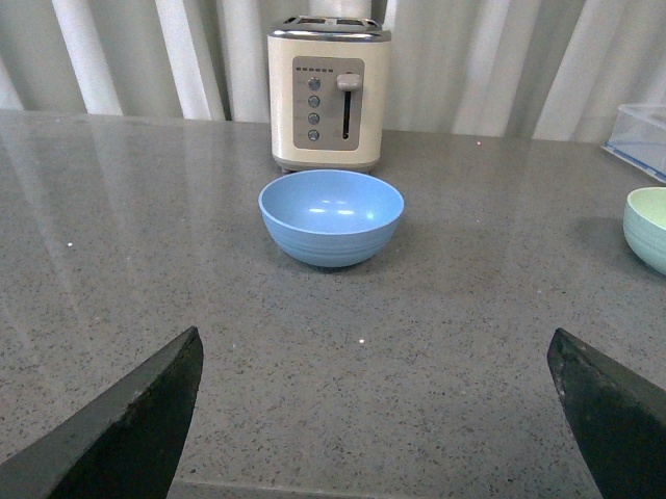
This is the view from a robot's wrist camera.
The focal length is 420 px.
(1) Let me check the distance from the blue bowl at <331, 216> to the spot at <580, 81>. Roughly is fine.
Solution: 0.55 m
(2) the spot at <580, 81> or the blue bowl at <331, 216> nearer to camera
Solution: the blue bowl at <331, 216>
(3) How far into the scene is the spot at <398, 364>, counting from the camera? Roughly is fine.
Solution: 0.29 m
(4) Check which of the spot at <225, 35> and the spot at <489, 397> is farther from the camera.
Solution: the spot at <225, 35>
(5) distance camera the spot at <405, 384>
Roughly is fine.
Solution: 0.28 m
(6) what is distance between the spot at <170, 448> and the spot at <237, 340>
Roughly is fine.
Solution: 0.22 m
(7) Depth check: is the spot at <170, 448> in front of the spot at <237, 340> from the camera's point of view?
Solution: yep
